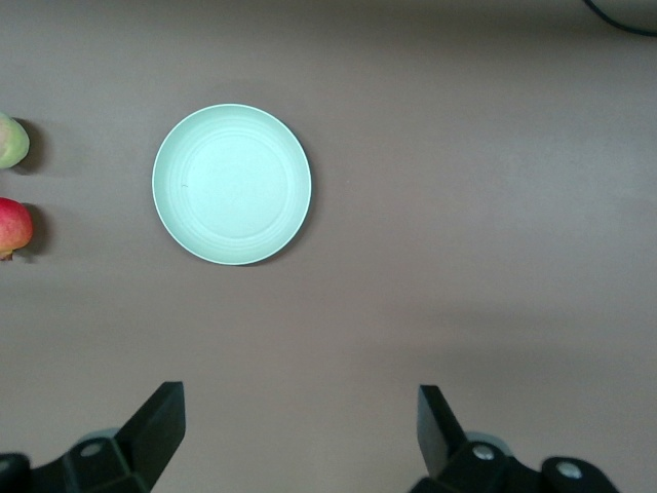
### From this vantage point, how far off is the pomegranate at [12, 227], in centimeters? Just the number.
54.0

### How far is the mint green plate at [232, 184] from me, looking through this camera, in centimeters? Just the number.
58.4

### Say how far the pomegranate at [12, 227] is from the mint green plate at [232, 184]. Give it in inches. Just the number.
11.9

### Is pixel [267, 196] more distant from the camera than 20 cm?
yep

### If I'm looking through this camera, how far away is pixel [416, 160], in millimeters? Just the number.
583

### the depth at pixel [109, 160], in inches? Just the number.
23.1

